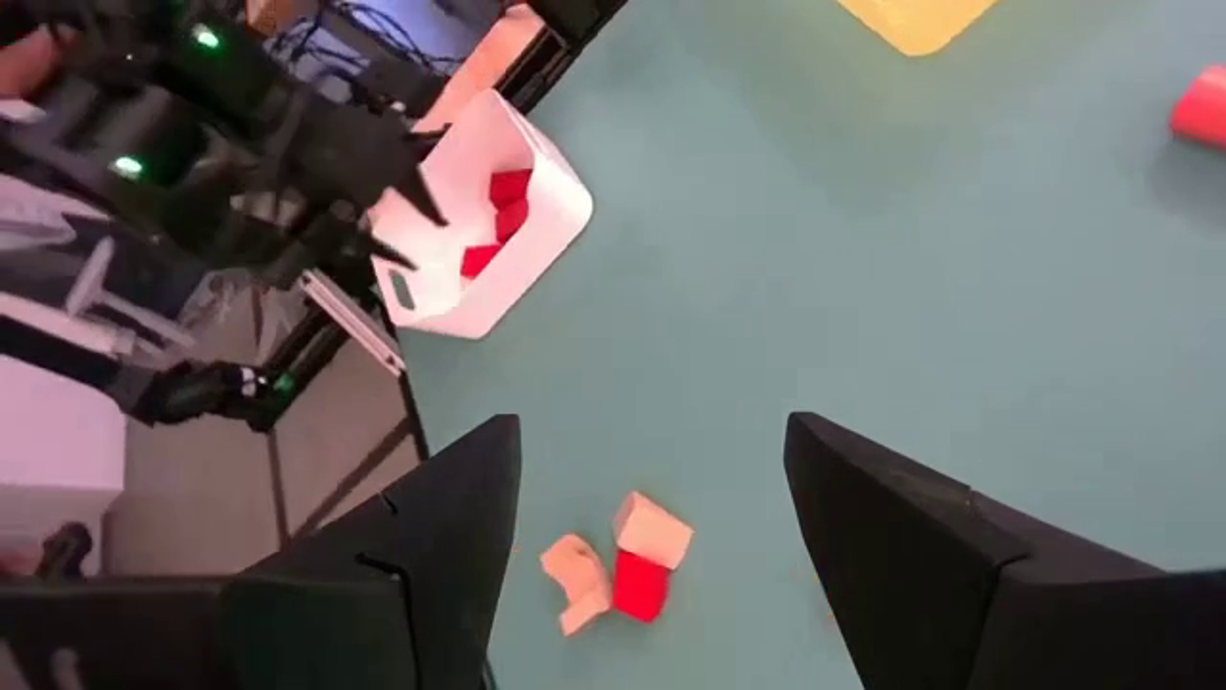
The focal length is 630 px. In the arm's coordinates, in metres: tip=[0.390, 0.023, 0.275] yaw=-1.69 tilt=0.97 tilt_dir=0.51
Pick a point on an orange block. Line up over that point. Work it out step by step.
Orange block: at (654, 535)
Where the gripper would land: (993, 535)
Gap right in the image ~ -0.189 m
Gap up in the image ~ 0.007 m
Image right, in the arm's axes = (cos(yaw), sin(yaw)) = (cos(-1.69), sin(-1.69)) = (-0.119, -0.993)
Image up, in the arm's axes = (-sin(yaw), cos(yaw)) = (0.993, -0.119)
Move = gap right * image right + gap up * image up = -0.189 * (-0.119, -0.993) + 0.007 * (0.993, -0.119) = (0.029, 0.187) m
Target = tip + move = (0.390, 0.023) + (0.029, 0.187) = (0.419, 0.210) m
Length of the move = sqrt(0.029**2 + 0.187**2) = 0.189 m
Lined up already (within 0.02 m)? 0.189 >= 0.02, so no
